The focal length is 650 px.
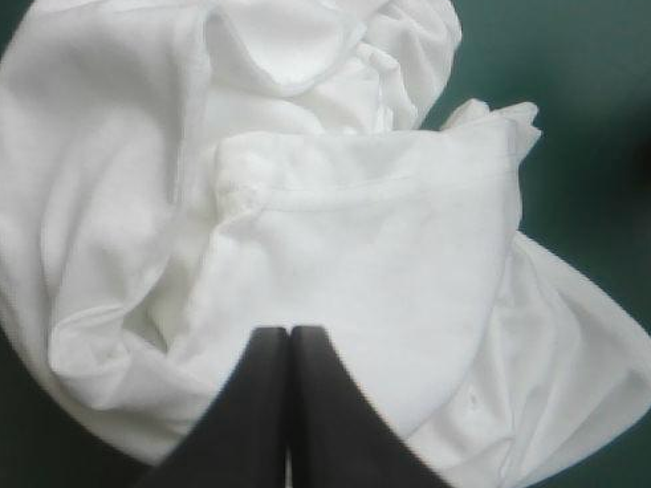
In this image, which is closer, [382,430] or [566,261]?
[382,430]

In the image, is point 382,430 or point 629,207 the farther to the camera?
point 629,207

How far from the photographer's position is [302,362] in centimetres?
10.1

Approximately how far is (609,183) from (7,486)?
26.5 cm

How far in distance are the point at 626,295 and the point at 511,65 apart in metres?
0.109

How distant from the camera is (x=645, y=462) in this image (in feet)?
0.929

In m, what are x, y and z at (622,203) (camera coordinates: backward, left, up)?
(-0.293, -0.128, 0.018)

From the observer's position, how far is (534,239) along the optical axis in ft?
0.929

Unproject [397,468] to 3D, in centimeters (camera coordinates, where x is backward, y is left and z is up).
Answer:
(-7.6, -0.8, -2.5)

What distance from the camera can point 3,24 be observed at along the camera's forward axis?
24.3 centimetres

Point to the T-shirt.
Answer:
(267, 155)

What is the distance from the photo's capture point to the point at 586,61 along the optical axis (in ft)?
0.970

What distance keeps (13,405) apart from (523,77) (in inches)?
9.52

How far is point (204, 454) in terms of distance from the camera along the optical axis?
0.078 m

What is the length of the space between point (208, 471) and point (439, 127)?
22.4 cm

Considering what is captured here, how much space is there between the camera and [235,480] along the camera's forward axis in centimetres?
7.2

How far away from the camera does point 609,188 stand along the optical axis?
292 mm
